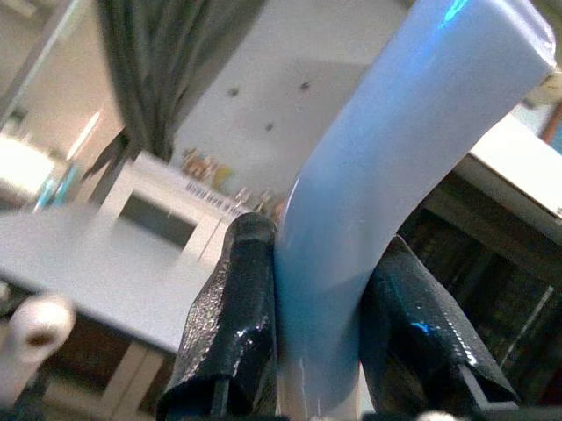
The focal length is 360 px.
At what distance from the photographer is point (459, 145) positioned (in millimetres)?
63

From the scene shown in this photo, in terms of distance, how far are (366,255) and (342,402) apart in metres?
0.037

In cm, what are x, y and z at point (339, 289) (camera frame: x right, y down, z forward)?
(1.1, 1.6, 6.8)

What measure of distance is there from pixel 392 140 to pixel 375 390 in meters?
0.045

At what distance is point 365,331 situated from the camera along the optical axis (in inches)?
2.64

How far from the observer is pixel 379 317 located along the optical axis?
0.061 m

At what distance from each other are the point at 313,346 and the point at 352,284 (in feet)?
0.054

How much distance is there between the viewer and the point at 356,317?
7.1 centimetres

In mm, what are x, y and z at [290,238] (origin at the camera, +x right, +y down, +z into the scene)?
(2, 6, 69)

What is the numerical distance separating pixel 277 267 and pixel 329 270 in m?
0.011

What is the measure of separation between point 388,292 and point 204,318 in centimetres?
3.1

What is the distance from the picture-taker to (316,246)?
0.066 m

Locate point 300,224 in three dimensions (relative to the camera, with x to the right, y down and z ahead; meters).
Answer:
(0.004, 0.003, 0.067)

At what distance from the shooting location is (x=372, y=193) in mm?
62

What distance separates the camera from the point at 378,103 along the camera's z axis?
0.198ft

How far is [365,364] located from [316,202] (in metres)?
0.032

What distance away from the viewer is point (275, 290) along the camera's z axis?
0.072 m

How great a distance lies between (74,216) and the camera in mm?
815
